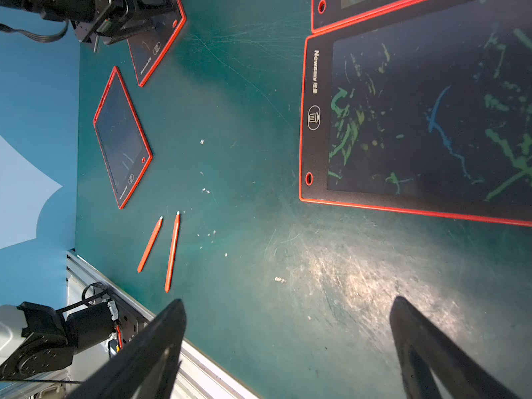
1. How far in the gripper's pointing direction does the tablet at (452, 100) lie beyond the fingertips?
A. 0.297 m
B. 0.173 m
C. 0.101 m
C. 0.101 m
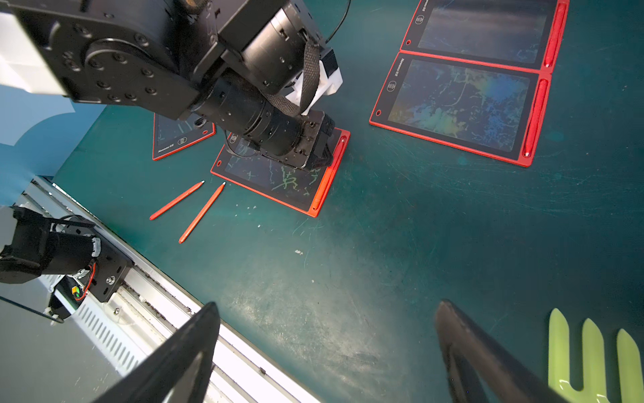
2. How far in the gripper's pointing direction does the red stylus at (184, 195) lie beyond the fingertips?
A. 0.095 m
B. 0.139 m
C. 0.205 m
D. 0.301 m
D. 0.301 m
